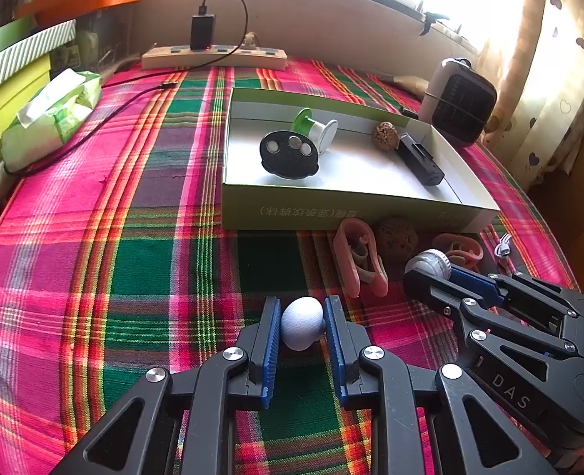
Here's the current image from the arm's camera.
Q: What's the distance from my viewpoint to the table seen at (92,247) in inches?
A: 5 in.
Q: What's the distance from my viewpoint to the small egg seen at (302,322) in inches?
A: 4 in.
Q: What's the distance from my viewpoint to point (375,164) in inches?
A: 9 in.
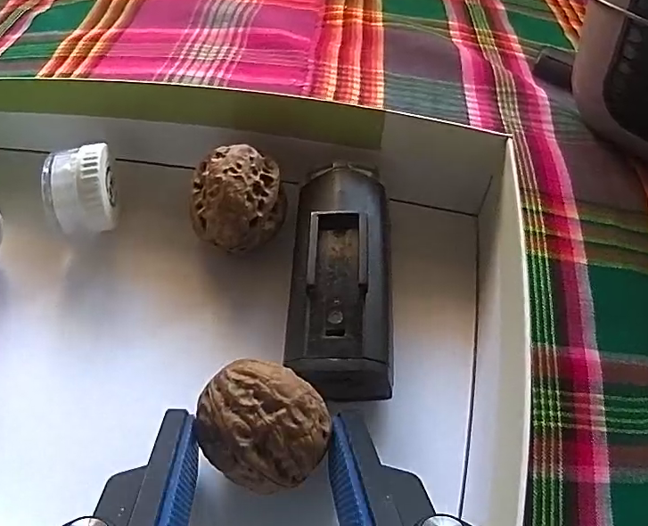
Q: What's the distance from my viewpoint to the walnut seen at (263,425) in inches?
A: 4 in.
Q: What's the distance from my viewpoint to point (463,90) in inches?
A: 9 in.
Q: What's the distance from my viewpoint to the box seen at (497,261) in inches?
A: 6 in.
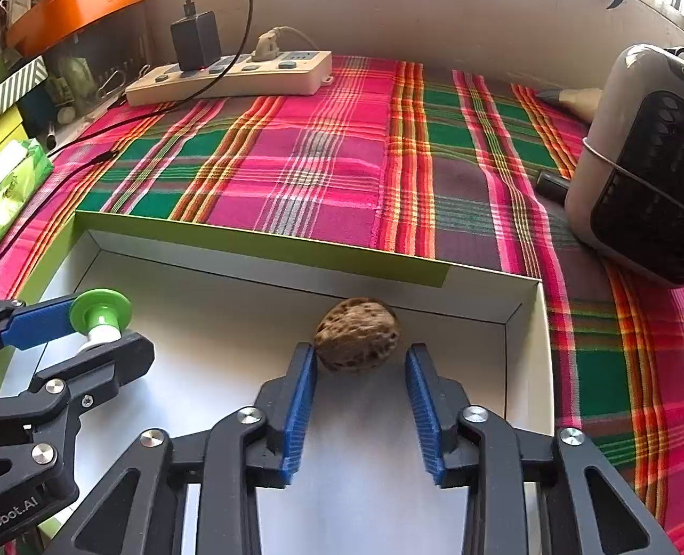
Q: What's the distance from my viewpoint to the walnut seen at (358,334) in inches?
A: 4 in.
Q: What's the distance from my viewpoint to point (446,3) in inches?
A: 11 in.
Q: What's the distance from my viewpoint to point (168,359) in inches?
A: 5 in.
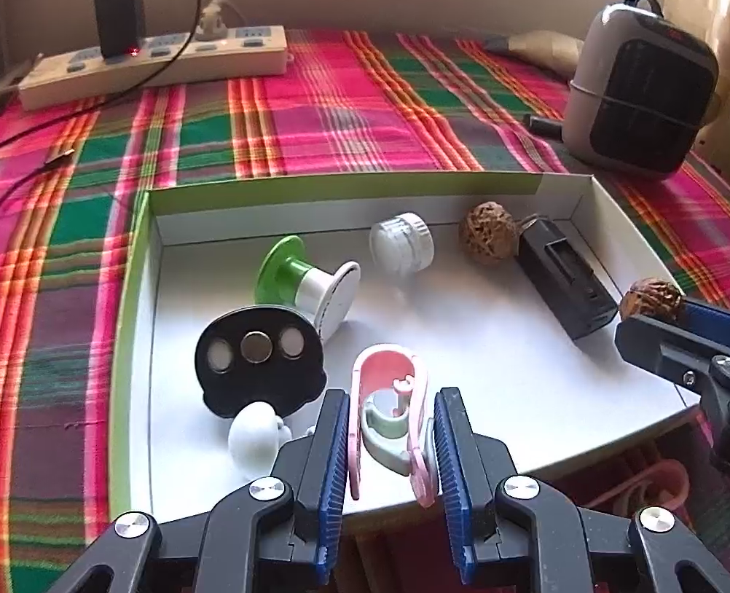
Q: What's the distance from my viewpoint to the long black case seen at (562,274) in inches?
A: 8 in.
Q: What's the distance from my viewpoint to the green-and-white spool seen at (311,281) in inches?
A: 7 in.
Q: What's the distance from my viewpoint to the pink clip seen at (395,412) in inches?
A: 5 in.
